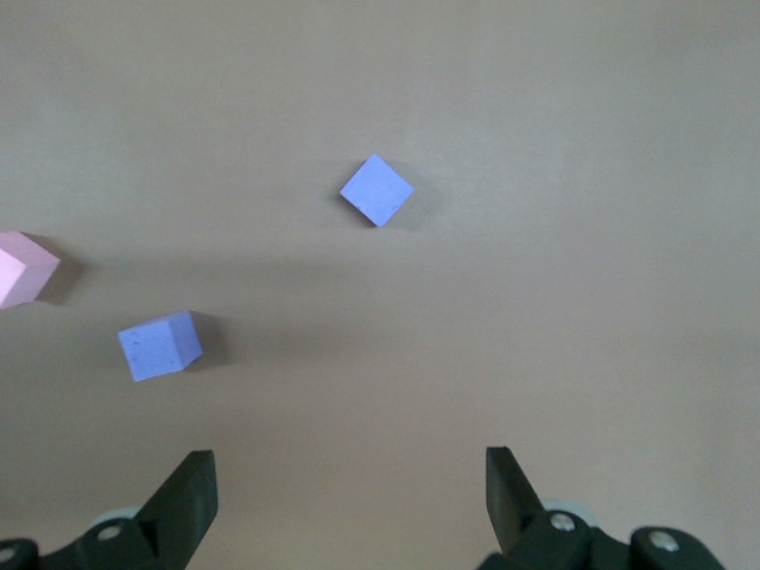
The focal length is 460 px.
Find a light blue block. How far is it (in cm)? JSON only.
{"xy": [375, 189], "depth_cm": 51.4}
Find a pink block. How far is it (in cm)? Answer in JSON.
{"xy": [27, 266], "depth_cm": 50.6}
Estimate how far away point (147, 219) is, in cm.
56.1
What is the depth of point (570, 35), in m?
0.545
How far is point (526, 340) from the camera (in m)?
0.602
